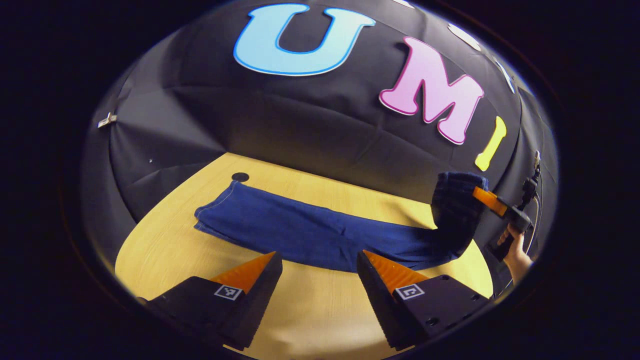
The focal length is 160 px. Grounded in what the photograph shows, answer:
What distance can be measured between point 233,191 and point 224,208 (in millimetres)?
68

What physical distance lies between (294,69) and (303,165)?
333 mm

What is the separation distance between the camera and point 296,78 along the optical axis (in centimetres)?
29.0

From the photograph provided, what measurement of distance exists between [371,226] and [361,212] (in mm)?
62

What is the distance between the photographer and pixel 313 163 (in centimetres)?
50.3

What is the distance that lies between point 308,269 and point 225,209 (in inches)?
9.08

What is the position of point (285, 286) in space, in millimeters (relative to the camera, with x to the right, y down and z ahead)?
(-55, 194, 206)

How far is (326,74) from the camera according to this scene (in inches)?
10.98

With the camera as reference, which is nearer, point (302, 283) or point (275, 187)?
point (302, 283)

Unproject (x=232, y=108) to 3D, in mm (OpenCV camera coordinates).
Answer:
(-245, -237, 360)

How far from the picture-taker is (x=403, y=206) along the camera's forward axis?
0.514 meters

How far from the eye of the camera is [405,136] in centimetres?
37.6

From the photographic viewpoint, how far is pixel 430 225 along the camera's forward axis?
457 millimetres

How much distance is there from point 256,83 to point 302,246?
1.426ft

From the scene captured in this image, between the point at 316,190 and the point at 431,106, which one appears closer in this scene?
the point at 431,106

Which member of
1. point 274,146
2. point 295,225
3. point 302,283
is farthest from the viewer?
point 274,146

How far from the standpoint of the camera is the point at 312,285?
0.221m

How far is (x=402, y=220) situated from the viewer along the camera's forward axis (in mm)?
444

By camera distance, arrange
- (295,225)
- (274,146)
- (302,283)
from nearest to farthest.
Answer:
1. (302,283)
2. (295,225)
3. (274,146)

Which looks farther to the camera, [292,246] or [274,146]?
[274,146]

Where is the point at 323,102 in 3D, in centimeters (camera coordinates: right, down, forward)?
(1.0, -21.6, 33.5)

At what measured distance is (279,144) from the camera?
456 millimetres

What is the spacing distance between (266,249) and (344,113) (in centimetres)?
37.8
